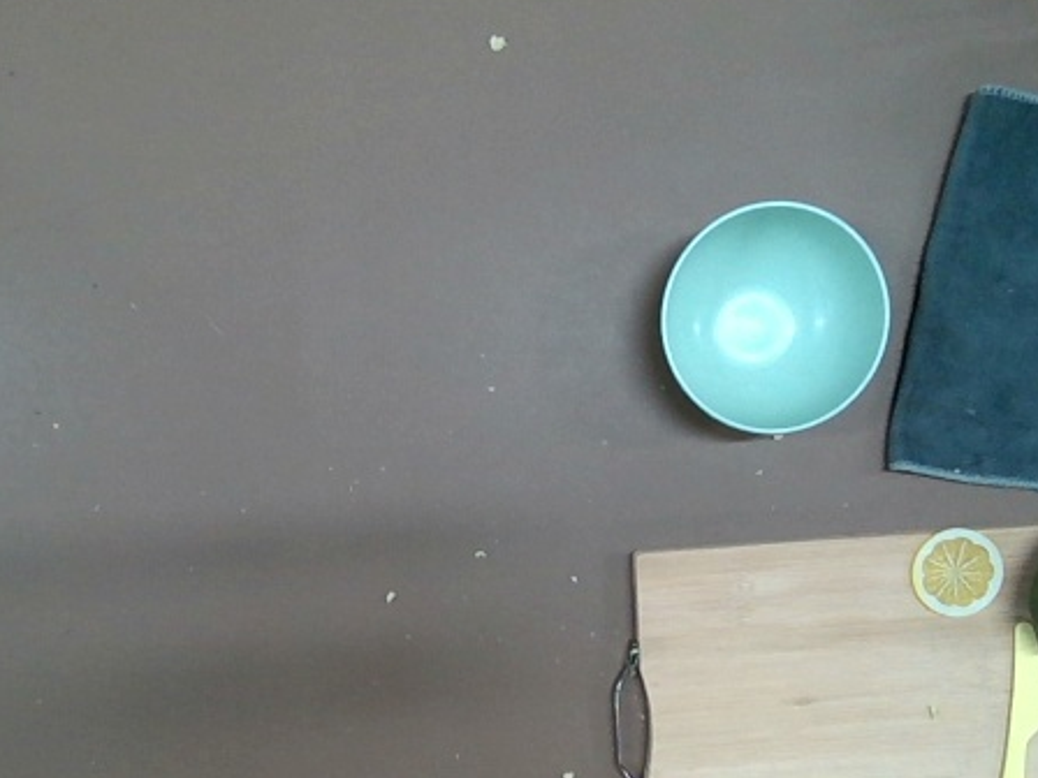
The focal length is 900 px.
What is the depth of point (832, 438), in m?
0.58
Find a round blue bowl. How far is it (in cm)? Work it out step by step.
Pixel: (777, 313)
Endpoints: (775, 202), (775, 434)
Size in the image = 434 - 202 = 232 px
True size ≈ 13.6 cm
Distance = focal length × true size / size in the image = 900 × 13.6 / 232 = 52.8 cm
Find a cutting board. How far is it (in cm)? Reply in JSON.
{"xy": [828, 716], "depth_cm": 59.2}
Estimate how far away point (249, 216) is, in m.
0.57
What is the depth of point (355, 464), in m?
0.59
